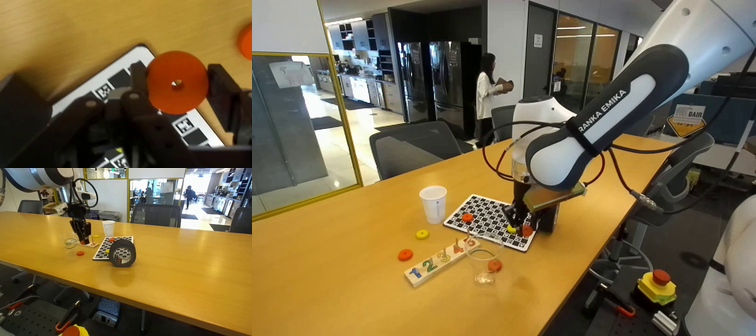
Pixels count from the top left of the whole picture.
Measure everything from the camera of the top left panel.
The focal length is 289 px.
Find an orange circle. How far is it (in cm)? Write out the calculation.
Pixel: (166, 67)
Endpoints: (173, 50), (181, 114)
Apparent size = √((181 - 173)² + (114 - 50)²) = 64 px
Physical size ≈ 3.7 cm
Distance = focal length · physical size / apparent size = 289 · 3.7 / 64 = 16.7 cm
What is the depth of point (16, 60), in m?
0.288
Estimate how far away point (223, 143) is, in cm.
31.0
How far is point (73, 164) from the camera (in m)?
0.099
